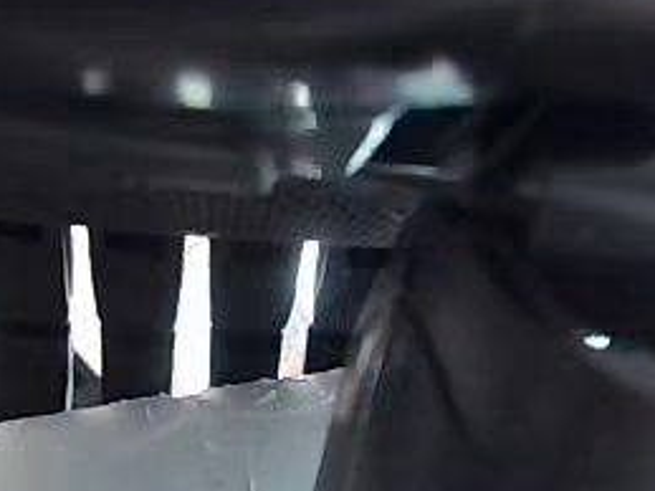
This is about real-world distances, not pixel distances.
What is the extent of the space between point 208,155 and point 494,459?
0.03m

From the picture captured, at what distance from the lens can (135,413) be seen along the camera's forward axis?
105 mm

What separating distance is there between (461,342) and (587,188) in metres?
0.01

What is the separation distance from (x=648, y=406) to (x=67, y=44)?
0.146 ft

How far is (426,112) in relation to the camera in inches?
2.49

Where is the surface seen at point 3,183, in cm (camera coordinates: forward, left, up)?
(7.3, 3.1, 0.6)

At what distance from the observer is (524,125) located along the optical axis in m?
0.06

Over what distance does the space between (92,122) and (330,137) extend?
1.8 cm

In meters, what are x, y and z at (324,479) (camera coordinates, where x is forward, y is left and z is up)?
(0.069, 0.000, -0.022)

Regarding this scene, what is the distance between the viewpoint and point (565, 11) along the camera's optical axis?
0.05 metres

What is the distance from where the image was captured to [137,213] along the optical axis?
0.289 feet

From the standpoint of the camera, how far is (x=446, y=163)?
0.06 metres

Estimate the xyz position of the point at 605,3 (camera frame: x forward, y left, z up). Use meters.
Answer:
(0.051, -0.016, 0.014)

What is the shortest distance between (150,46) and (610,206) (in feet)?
0.11

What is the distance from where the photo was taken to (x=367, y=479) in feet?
0.20

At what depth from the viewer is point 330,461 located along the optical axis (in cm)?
6.8

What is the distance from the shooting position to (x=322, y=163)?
65 mm
